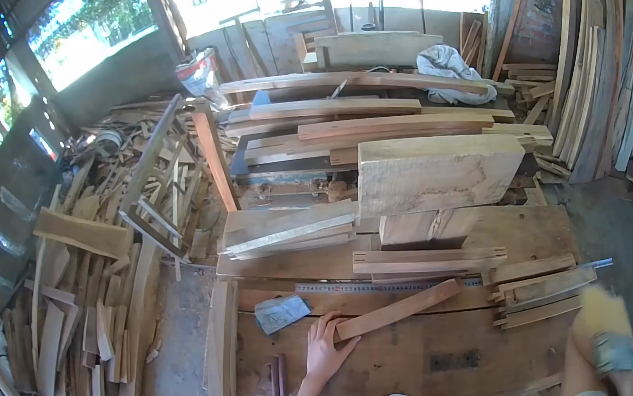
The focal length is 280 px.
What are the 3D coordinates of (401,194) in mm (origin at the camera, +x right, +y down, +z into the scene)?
(130, -7, 415)

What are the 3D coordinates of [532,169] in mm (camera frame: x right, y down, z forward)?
(795, -120, 807)

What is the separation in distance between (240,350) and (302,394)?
0.185 meters

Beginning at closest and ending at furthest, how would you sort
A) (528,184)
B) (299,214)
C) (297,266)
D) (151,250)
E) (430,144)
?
(430,144) → (299,214) → (297,266) → (528,184) → (151,250)

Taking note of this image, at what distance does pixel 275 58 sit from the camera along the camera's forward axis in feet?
7.515

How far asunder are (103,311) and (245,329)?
1.599 m

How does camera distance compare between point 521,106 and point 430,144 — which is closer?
point 430,144

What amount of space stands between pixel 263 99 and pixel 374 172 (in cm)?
92.8

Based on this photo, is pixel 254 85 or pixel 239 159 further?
pixel 254 85

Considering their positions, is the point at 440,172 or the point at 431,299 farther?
the point at 431,299

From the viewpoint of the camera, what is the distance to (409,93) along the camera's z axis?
1073 mm

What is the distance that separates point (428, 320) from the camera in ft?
1.753

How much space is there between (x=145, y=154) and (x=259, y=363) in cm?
112.9

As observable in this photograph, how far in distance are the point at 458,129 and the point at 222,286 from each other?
83.7cm

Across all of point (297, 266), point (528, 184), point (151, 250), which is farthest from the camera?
point (151, 250)

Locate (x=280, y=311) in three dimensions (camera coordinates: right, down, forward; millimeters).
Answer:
(-81, 246, 574)

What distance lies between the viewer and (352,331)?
1.727 feet

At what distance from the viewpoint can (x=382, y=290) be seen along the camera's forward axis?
23.38 inches

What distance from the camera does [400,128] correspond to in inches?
33.78

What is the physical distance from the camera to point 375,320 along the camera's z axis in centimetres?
52.9

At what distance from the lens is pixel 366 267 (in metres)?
0.555

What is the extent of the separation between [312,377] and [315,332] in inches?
3.84

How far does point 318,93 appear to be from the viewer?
1.067 meters
